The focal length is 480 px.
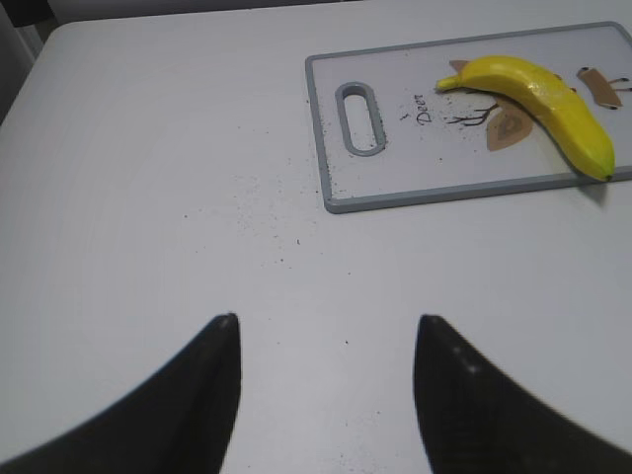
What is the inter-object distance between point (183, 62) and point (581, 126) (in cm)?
42.9

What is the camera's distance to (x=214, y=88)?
0.543m

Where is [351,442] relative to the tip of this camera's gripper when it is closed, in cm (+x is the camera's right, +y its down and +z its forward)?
(1.8, 10.9, 19.2)

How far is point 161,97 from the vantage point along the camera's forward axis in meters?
0.539

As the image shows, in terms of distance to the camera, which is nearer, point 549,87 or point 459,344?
point 459,344

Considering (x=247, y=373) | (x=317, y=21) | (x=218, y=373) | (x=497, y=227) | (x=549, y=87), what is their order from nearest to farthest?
1. (x=218, y=373)
2. (x=247, y=373)
3. (x=497, y=227)
4. (x=549, y=87)
5. (x=317, y=21)

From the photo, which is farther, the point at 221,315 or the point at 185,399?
the point at 221,315

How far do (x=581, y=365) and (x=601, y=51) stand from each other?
36.6 cm

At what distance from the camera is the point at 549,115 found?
1.462 ft

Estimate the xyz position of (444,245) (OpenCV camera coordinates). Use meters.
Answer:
(0.103, 0.019, 0.399)

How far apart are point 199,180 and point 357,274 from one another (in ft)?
0.593

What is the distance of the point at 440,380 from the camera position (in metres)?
0.098

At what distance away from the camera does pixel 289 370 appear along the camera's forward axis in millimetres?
343

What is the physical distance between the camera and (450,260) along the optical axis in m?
0.390

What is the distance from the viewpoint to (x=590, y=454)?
2.54 inches

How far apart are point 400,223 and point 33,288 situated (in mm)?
307

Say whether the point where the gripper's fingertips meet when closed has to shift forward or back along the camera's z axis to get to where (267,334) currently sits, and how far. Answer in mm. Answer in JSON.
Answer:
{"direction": "forward", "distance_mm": 241}

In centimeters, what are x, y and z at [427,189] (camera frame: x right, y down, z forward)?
(9.6, -2.9, 43.0)

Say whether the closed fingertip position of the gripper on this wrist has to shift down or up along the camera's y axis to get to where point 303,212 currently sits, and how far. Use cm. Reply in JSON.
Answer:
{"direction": "up", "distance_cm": 4.1}

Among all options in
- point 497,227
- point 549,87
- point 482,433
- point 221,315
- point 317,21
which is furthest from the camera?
point 317,21

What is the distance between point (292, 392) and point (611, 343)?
0.225 metres

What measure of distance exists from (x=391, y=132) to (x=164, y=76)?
0.275m

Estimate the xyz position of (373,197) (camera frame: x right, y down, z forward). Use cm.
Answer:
(4.8, -2.1, 42.7)

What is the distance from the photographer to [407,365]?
340 mm

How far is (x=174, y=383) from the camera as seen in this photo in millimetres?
85

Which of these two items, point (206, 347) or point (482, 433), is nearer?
point (482, 433)

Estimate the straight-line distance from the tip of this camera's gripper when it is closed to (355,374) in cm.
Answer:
23.2
